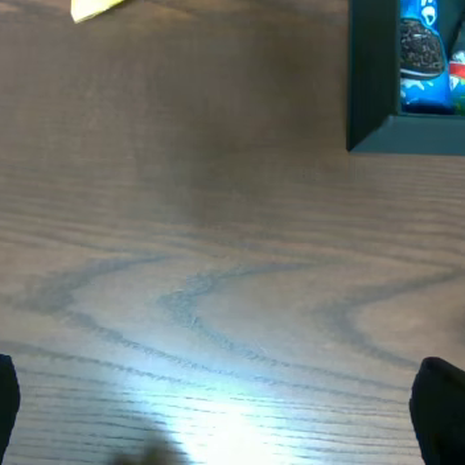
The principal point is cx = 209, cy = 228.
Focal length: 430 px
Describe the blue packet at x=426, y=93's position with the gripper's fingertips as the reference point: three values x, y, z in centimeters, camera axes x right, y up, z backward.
13.1, 11.5, -16.3
